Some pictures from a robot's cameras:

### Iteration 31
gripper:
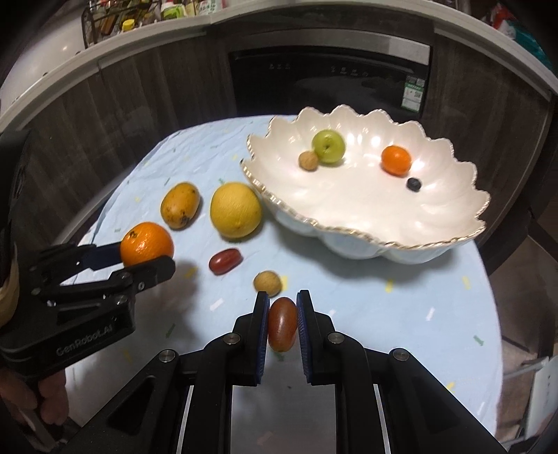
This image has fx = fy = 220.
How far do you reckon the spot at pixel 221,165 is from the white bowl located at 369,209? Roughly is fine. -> 230 millimetres

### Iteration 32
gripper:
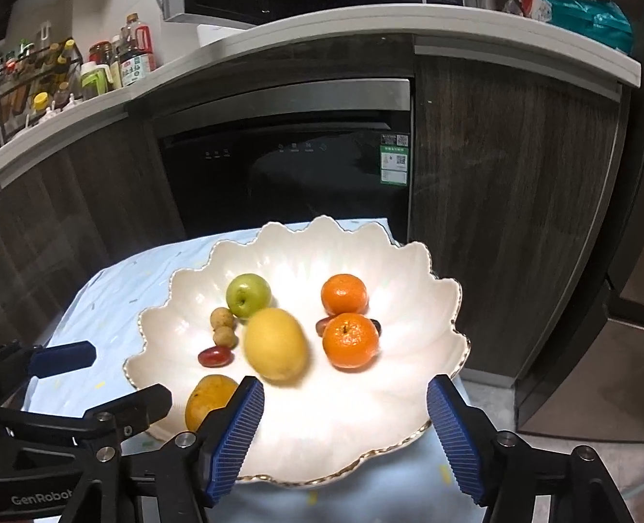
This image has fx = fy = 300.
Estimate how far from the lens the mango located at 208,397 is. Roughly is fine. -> 181 millimetres
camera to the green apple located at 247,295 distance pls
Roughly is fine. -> 286 millimetres
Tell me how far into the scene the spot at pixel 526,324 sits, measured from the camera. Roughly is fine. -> 497 millimetres
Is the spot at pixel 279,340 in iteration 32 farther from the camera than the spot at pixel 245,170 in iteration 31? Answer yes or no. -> yes
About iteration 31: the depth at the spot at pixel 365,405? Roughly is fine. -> 42 millimetres

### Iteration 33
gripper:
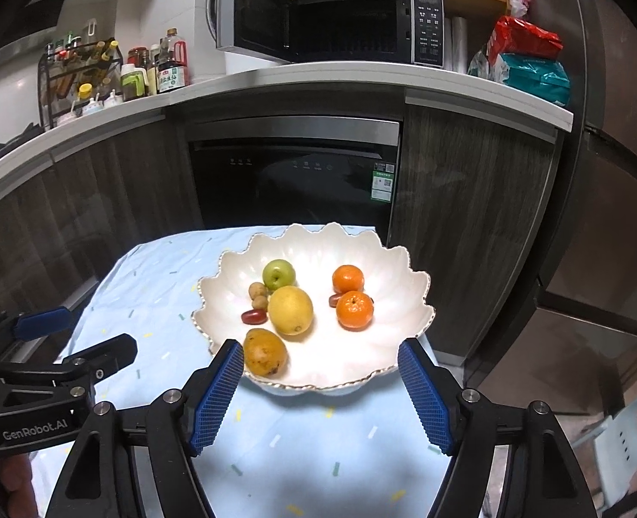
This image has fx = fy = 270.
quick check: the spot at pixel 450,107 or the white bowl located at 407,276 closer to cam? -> the white bowl located at 407,276
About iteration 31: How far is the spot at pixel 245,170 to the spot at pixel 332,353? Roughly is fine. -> 166 millimetres
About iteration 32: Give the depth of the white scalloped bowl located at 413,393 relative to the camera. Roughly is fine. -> 192 millimetres
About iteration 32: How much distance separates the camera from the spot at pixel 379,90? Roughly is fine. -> 383 millimetres
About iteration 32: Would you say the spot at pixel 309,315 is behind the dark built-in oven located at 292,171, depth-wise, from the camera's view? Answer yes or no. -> no
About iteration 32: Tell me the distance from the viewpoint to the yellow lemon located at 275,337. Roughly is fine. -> 222 millimetres
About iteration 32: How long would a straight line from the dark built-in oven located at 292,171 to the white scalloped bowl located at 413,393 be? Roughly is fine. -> 448 millimetres
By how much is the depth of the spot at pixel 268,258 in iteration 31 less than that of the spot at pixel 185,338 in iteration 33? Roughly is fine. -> 112 millimetres
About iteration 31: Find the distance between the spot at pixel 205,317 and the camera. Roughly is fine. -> 171 millimetres
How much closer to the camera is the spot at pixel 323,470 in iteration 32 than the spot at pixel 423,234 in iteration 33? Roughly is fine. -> 419 millimetres
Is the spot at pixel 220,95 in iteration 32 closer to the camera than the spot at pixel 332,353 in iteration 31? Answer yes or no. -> no
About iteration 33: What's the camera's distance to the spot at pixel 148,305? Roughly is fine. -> 362 millimetres
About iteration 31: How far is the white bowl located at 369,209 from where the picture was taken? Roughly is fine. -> 227 millimetres
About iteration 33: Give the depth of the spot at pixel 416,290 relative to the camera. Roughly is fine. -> 313 millimetres
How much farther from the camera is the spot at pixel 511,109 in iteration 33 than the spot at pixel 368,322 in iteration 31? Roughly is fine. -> 160 millimetres
